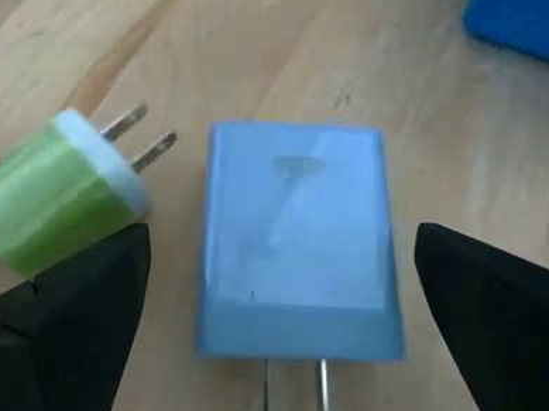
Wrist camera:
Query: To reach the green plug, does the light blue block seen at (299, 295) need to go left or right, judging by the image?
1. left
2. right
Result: 1
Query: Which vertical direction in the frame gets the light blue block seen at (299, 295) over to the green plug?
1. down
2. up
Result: 2
